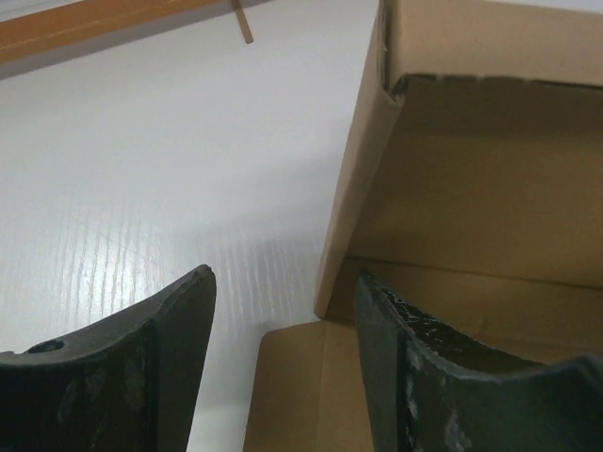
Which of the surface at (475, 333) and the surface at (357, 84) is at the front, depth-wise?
the surface at (475, 333)
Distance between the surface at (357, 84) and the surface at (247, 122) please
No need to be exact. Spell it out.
seventy millimetres
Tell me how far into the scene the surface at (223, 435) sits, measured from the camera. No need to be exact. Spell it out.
one hundred sixty-four millimetres
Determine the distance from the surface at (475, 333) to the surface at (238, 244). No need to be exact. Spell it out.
one hundred fifteen millimetres
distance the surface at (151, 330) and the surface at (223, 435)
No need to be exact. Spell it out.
ninety-eight millimetres
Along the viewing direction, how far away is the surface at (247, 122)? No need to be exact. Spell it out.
two hundred twenty-six millimetres
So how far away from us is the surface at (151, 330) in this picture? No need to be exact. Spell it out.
eighty-eight millimetres
